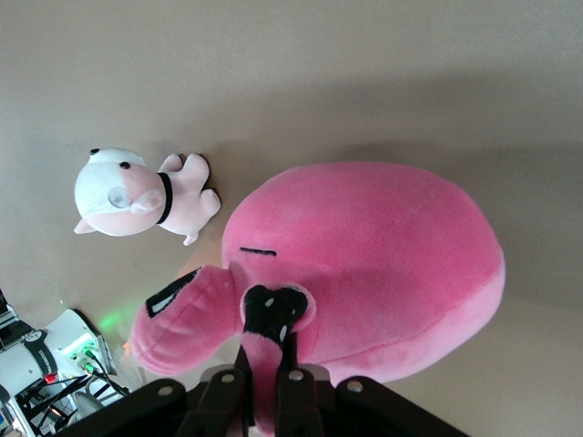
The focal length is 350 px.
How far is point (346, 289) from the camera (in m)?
0.187
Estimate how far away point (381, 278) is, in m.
0.190
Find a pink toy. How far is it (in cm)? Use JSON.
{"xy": [122, 198], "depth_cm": 41.6}
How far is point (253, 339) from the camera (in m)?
0.135
